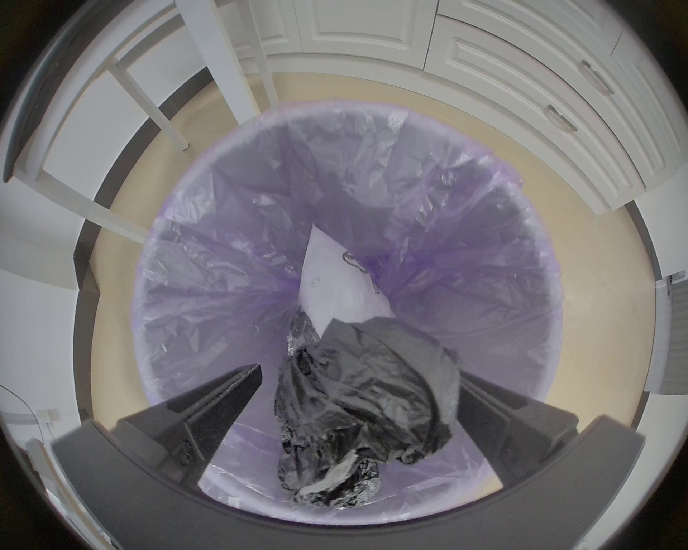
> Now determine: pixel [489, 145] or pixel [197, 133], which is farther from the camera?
Pixel [197, 133].
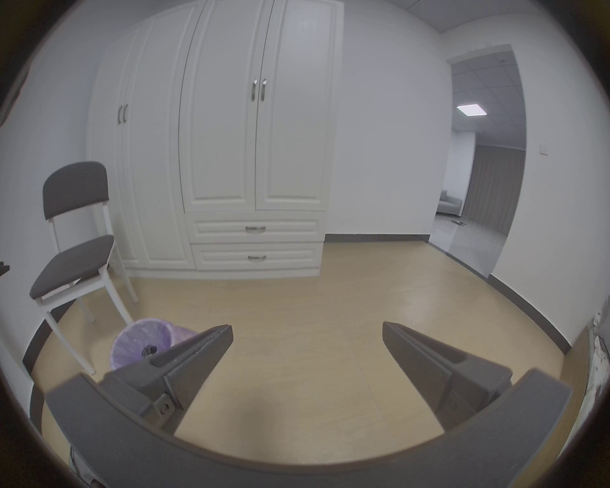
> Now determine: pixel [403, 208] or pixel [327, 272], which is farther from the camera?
Pixel [403, 208].
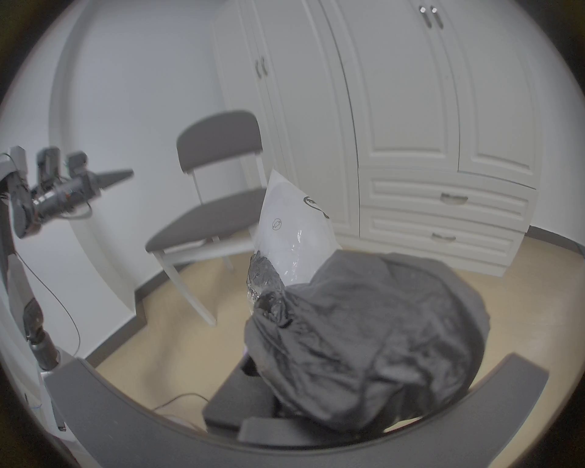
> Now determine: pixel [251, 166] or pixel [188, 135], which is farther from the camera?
Pixel [251, 166].
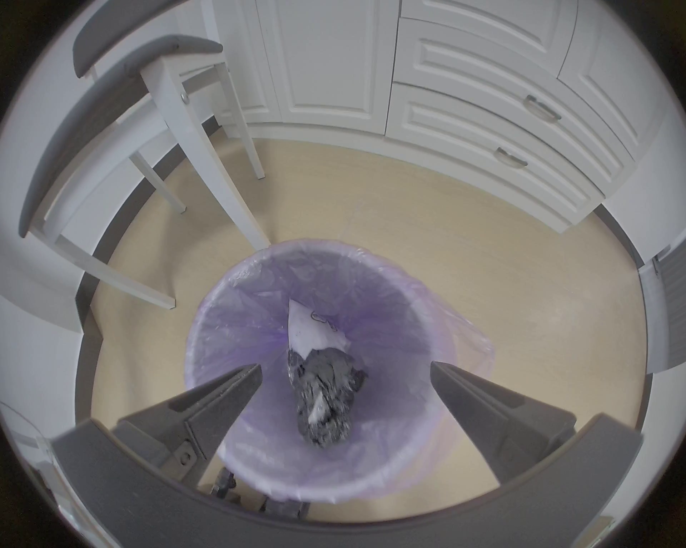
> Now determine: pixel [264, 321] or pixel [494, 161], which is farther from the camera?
Pixel [494, 161].
